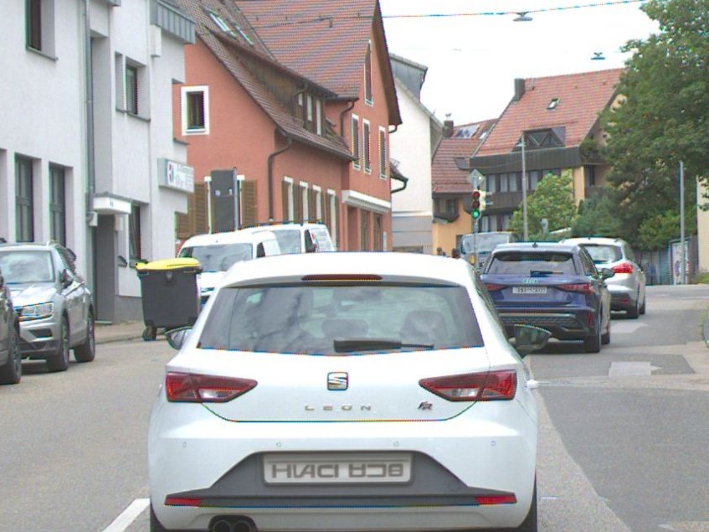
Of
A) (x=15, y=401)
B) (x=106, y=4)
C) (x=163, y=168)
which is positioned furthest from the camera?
(x=163, y=168)

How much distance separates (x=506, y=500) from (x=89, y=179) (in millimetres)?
44926

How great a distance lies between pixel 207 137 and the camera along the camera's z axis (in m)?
78.7

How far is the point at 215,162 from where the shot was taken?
78683mm

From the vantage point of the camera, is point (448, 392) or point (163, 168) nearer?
point (448, 392)

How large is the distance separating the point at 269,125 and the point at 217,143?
1557 millimetres

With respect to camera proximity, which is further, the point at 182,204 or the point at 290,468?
the point at 182,204

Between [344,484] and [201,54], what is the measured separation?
54.8 meters

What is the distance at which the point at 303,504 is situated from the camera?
39.1ft

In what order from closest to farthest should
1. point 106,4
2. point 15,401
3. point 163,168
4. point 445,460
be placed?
point 445,460 < point 15,401 < point 106,4 < point 163,168

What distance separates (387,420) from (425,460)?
0.23 metres

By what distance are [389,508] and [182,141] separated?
2045 inches

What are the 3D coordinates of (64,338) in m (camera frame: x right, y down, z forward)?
(-3.54, 0.87, 35.08)

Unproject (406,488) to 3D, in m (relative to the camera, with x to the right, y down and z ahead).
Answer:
(0.21, 0.92, 11.93)

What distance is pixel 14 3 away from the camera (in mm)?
50745

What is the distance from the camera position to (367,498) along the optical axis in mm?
11906

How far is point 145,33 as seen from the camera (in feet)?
199

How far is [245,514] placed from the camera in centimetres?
1194

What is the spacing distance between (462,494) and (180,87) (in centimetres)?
5202

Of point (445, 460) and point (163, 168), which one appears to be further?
point (163, 168)

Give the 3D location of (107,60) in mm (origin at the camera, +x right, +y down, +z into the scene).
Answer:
(-4906, -4046, 57238)

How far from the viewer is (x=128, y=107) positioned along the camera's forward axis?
196 ft

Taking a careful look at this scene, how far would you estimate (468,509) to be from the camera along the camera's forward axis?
470 inches
